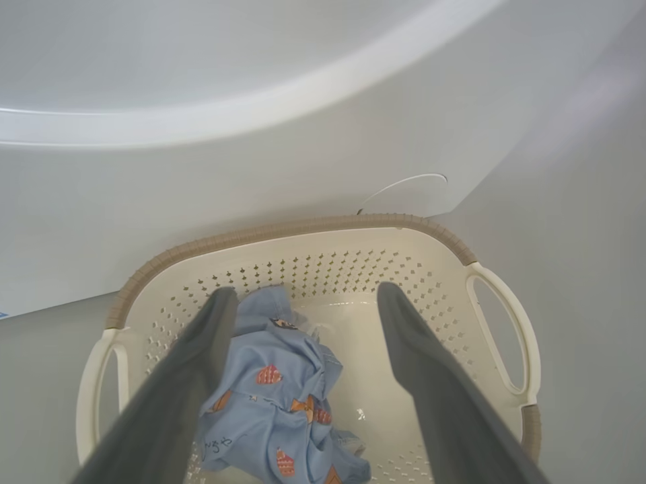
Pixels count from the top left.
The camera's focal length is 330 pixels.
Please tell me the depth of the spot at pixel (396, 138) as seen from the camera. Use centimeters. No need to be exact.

The depth is 25 centimeters.

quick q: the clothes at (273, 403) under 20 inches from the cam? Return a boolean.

True

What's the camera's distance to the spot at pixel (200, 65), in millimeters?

Estimated at 169 millimeters.

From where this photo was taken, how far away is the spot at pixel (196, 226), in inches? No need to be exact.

It's about 11 inches away.

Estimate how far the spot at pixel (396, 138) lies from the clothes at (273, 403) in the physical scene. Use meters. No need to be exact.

roughly 0.23 meters

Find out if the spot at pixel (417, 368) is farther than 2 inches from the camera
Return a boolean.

True

